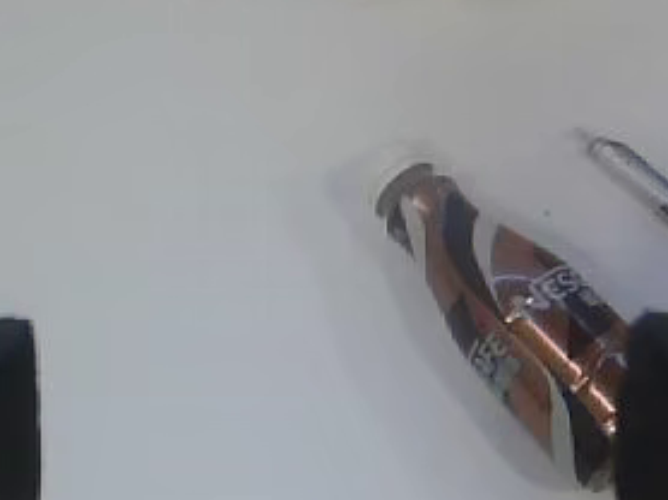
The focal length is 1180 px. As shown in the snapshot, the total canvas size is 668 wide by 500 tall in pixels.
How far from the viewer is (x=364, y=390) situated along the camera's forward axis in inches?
20.53

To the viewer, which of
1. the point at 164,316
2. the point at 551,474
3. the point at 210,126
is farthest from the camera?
the point at 210,126

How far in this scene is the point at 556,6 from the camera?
590 millimetres

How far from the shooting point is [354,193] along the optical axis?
1.832 feet

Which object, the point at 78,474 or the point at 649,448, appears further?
the point at 78,474

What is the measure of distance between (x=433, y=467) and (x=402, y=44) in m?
0.209

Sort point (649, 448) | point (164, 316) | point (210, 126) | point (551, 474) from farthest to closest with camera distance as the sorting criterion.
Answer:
point (210, 126) > point (164, 316) > point (551, 474) > point (649, 448)

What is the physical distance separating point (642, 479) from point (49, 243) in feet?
1.568

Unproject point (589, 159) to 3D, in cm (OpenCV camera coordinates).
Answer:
(11.9, -4.2, 55.5)

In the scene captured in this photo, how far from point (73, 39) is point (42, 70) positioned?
0.077ft

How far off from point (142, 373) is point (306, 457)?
0.270 feet

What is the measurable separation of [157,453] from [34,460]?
1.334ft

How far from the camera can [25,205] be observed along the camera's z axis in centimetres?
57.2

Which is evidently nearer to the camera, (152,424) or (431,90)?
(152,424)

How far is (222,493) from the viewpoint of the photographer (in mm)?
510

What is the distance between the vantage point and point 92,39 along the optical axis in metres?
0.608

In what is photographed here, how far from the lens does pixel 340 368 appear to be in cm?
52.6

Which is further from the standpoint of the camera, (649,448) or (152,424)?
(152,424)

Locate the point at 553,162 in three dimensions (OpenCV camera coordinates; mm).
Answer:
(103, -41, 556)

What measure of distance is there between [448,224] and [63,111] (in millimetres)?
214

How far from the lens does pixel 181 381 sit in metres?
0.530

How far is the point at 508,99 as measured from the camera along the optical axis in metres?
0.571

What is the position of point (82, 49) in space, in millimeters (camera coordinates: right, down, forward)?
(-131, -104, 606)
